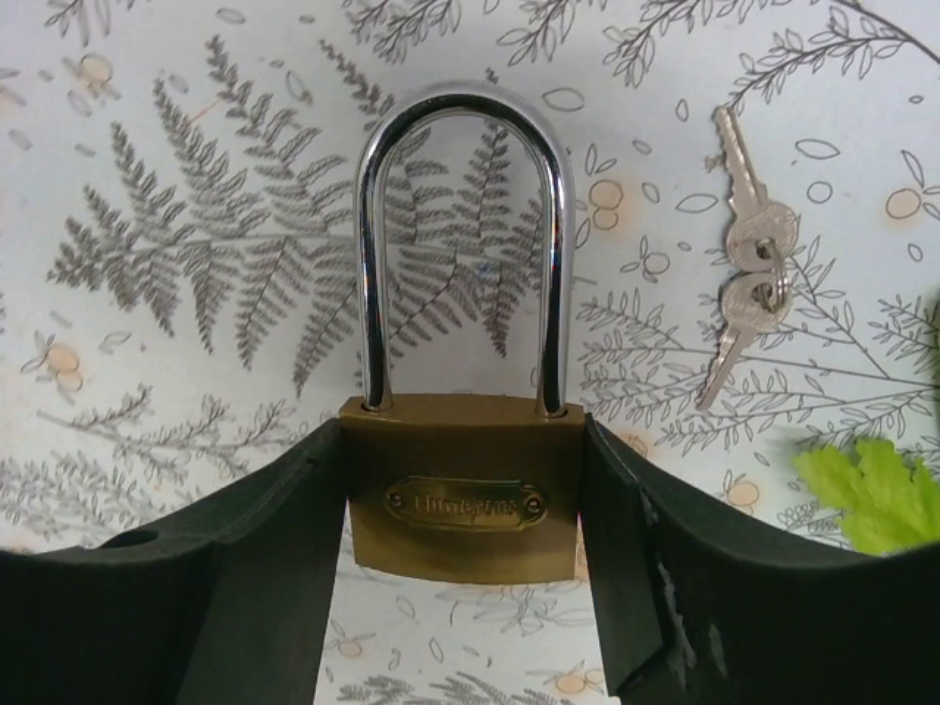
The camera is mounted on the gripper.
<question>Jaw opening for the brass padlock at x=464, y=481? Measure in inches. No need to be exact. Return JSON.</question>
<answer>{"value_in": 2}</answer>
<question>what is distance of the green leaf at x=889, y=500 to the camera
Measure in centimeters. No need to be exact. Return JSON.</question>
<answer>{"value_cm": 17}</answer>
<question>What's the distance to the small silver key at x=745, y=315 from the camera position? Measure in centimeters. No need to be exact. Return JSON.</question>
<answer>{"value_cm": 16}</answer>
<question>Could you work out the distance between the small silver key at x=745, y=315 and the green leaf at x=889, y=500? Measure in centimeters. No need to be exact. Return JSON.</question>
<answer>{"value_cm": 7}</answer>
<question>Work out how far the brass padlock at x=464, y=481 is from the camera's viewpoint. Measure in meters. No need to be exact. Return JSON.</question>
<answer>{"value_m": 0.13}</answer>
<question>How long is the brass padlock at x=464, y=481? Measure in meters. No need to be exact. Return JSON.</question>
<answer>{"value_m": 0.11}</answer>
